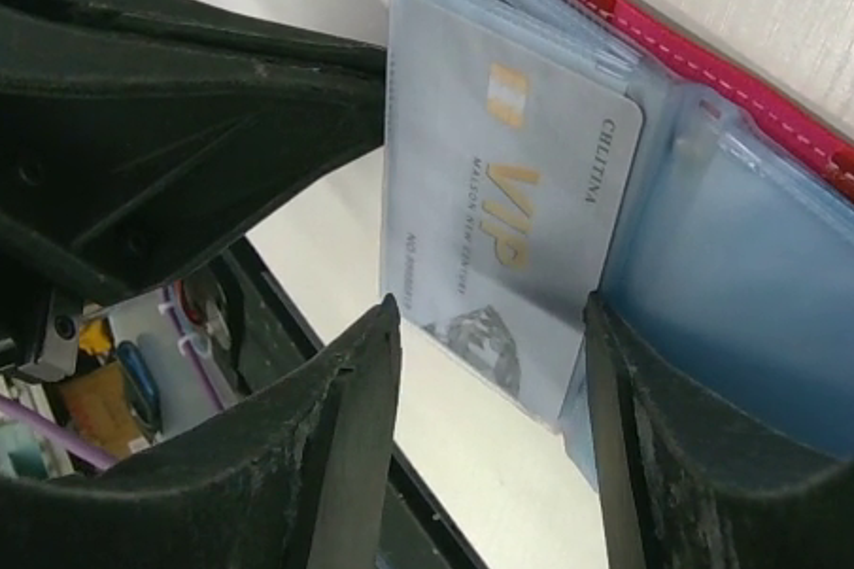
Distance from the fingertips to the silver-grey VIP card: 3.5cm.
